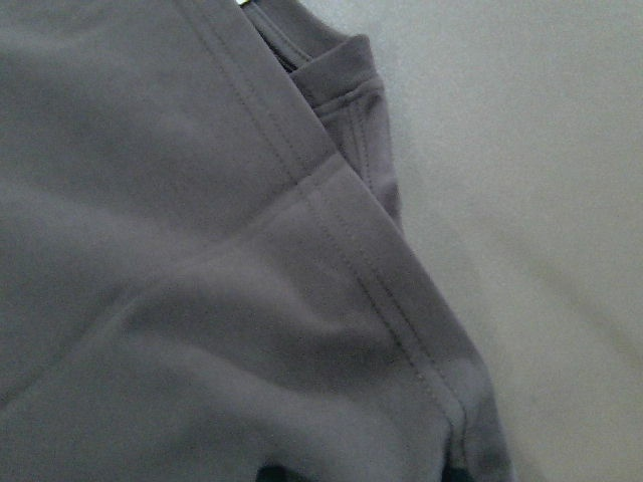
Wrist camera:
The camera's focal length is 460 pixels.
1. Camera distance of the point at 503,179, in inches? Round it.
I'd say 7 inches.
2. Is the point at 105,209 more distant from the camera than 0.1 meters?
yep
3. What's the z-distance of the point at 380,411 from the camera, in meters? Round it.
The camera is 0.15 meters from the point at 380,411.
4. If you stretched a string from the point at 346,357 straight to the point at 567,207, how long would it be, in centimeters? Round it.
Around 9 centimeters.
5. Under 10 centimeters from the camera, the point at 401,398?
nope
